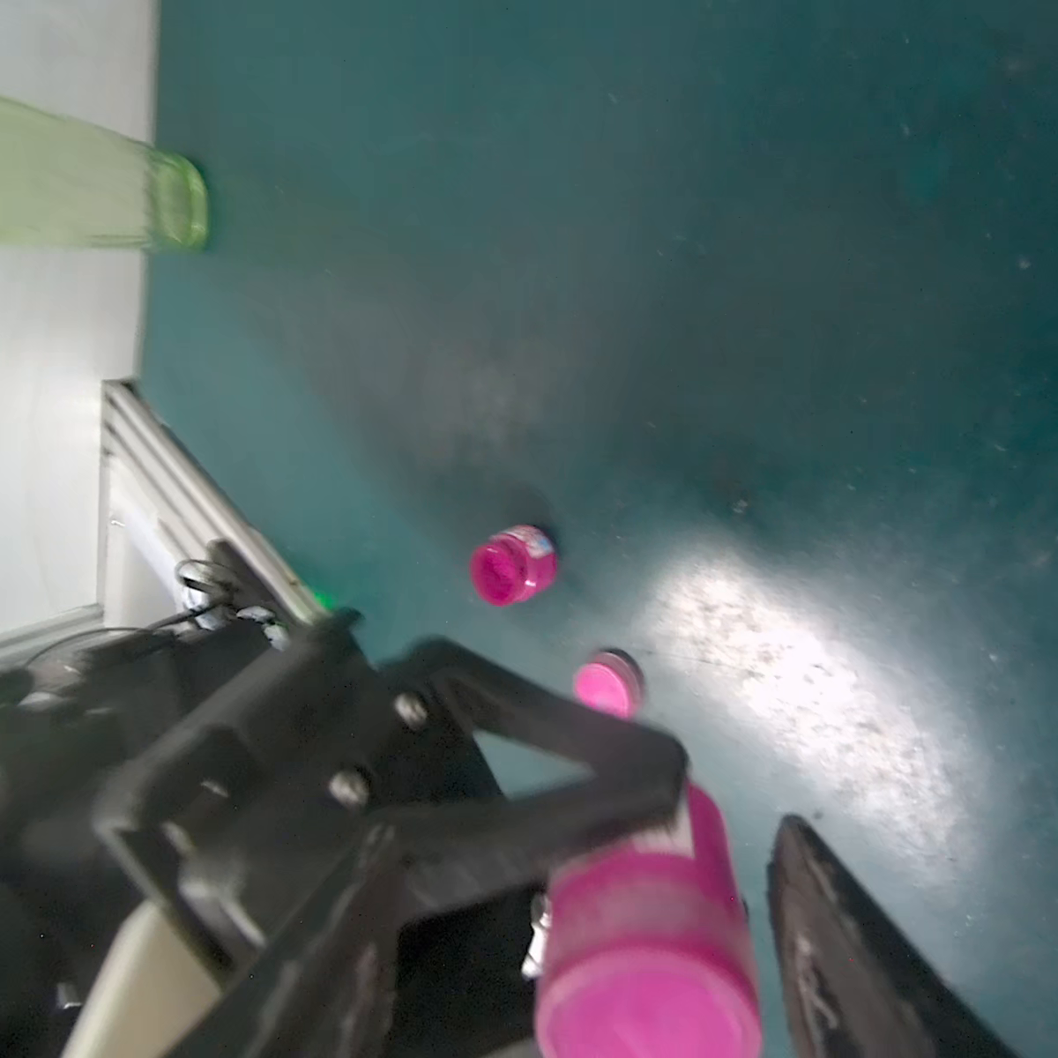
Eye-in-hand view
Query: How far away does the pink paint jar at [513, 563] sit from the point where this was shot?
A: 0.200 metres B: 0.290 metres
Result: B
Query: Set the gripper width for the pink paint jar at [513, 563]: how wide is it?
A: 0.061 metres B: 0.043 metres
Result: B
